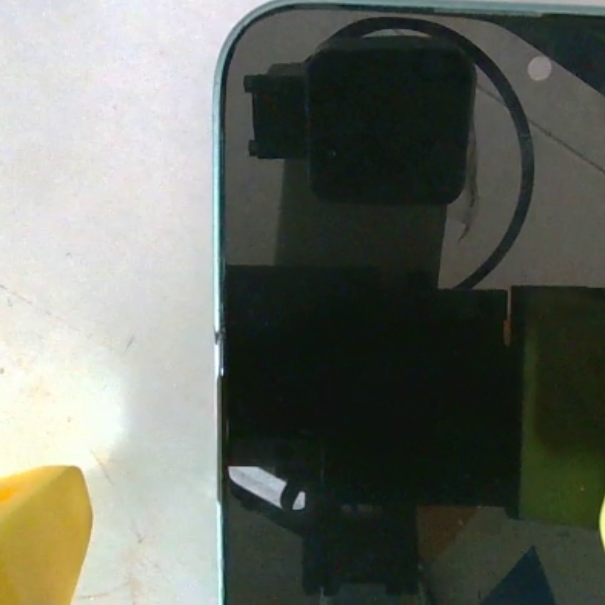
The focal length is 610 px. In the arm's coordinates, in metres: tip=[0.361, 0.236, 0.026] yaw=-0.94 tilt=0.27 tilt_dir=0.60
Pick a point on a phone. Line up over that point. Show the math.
Phone: pixel (465, 143)
Where the gripper would land: (346, 479)
Gap right in the picture ≈ 0.017 m
Gap up in the picture ≈ 0.053 m
Picture right, in the arm's axes = (cos(yaw), sin(yaw)) = (cos(-0.94), sin(-0.94)) = (0.590, -0.808)
Picture up, in the arm's axes = (-sin(yaw), cos(yaw)) = (0.808, 0.590)
Move = gap right × picture right + gap up × picture up = 0.017 × (0.590, -0.808) + 0.053 × (0.808, 0.590) = (0.053, 0.018) m
Target = tip + move = (0.361, 0.236) + (0.053, 0.018) = (0.414, 0.254) m
Length of the move = √(0.053² + 0.018²) = 0.056 m
Already lined up (within 0.02 m)? 0.056 ≥ 0.02, so no
